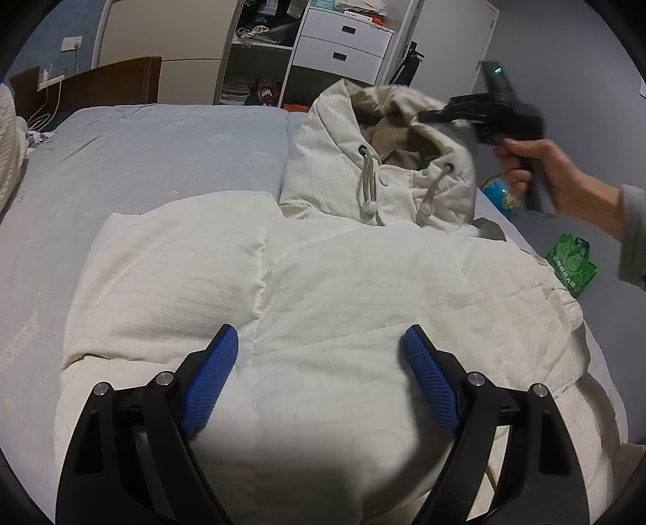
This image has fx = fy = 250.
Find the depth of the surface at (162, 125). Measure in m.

0.414 m

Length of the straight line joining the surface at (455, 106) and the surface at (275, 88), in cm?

146.9 cm

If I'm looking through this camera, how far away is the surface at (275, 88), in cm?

128.6 cm

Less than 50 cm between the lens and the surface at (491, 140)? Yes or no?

yes

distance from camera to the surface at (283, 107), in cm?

136.7 cm

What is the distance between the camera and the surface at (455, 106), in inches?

10.1 in

